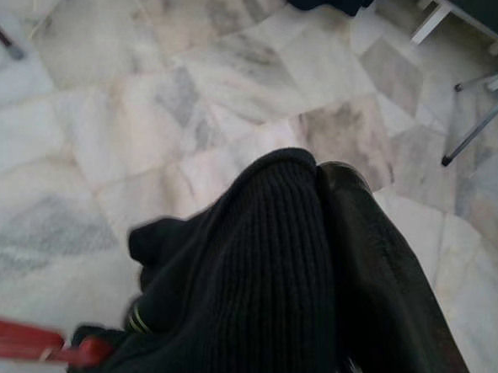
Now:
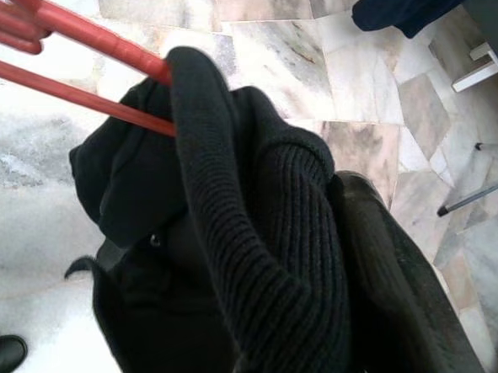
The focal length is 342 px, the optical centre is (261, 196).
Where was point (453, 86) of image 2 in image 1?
[413, 40]
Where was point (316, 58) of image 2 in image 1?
[271, 59]
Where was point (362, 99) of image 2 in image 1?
[329, 82]
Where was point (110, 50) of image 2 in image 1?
moved
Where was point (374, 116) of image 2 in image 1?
[346, 94]
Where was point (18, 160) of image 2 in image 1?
[19, 248]
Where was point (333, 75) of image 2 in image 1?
[293, 69]
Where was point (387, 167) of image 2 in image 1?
[375, 136]
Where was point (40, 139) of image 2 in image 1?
[35, 221]
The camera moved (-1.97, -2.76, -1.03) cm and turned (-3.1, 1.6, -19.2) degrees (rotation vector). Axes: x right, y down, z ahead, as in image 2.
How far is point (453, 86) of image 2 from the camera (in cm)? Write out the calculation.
In image 1: (413, 40)
Lens distortion: small
With the camera's turn undone = (413, 40) rotated by (3.1, -1.6, 19.2) degrees = (451, 78)
Parallax in y = 78 − 86 = -8 px, too small to triangulate
Depth by eye ≈ 135.0 cm
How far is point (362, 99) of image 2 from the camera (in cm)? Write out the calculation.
In image 1: (329, 82)
Lens distortion: small
With the camera's turn undone = (329, 82) rotated by (3.1, -1.6, 19.2) degrees = (357, 90)
Parallax in y = 90 − 99 = -9 px, too small to triangulate
Depth by eye ≈ 111.8 cm
